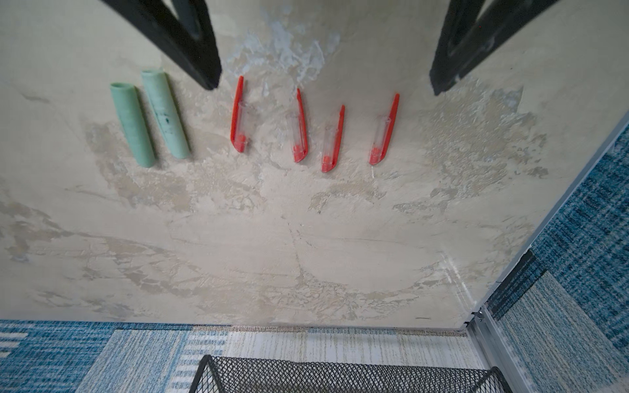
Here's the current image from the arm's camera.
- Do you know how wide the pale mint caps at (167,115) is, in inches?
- Roughly 0.7 inches
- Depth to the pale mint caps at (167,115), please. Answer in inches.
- Roughly 6.2 inches
